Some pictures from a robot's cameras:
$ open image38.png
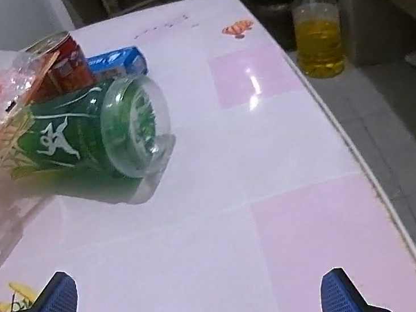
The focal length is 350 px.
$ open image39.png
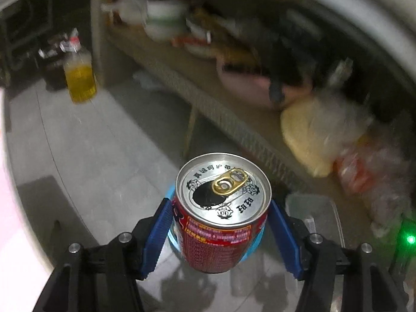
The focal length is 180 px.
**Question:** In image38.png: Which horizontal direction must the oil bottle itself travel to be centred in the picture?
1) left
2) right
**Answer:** 1

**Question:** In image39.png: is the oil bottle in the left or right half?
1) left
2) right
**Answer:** 1

